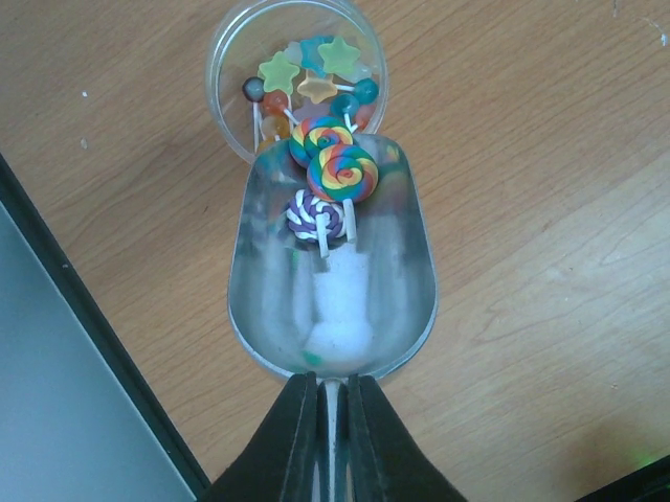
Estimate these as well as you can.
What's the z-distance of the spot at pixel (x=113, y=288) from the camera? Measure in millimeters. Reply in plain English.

The camera is separated from the spot at pixel (x=113, y=288) by 261 mm.

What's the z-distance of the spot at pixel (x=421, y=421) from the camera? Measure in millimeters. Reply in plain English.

The camera is separated from the spot at pixel (x=421, y=421) by 254 mm.

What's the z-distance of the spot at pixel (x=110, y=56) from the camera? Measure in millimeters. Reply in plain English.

The camera is separated from the spot at pixel (x=110, y=56) by 247 mm.

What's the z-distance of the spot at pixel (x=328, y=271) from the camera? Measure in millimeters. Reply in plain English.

The camera is separated from the spot at pixel (x=328, y=271) by 131 mm.

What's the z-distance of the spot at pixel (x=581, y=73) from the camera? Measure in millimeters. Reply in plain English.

The camera is separated from the spot at pixel (x=581, y=73) by 228 mm.

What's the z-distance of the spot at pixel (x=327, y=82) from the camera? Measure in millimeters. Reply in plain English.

The camera is separated from the spot at pixel (x=327, y=82) by 217 mm.

